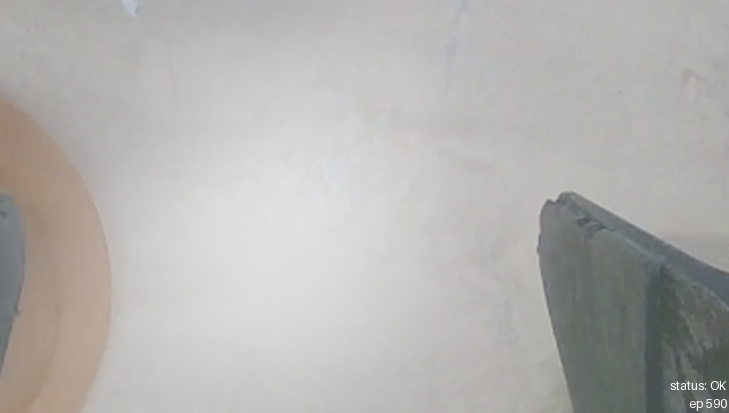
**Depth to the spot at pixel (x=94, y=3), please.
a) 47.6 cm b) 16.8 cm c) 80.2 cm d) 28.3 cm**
b)

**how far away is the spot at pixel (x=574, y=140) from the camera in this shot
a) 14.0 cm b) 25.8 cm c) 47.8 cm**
b)

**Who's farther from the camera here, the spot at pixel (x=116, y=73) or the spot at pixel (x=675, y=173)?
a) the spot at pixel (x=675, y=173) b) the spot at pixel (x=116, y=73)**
a)

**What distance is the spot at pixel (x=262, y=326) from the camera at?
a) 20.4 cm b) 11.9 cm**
a)

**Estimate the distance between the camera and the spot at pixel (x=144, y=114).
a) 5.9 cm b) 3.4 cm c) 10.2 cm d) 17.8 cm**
d)

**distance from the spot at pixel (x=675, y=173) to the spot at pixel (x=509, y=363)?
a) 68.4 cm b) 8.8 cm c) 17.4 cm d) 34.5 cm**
b)

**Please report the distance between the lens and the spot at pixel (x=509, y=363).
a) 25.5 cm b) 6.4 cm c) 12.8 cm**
a)

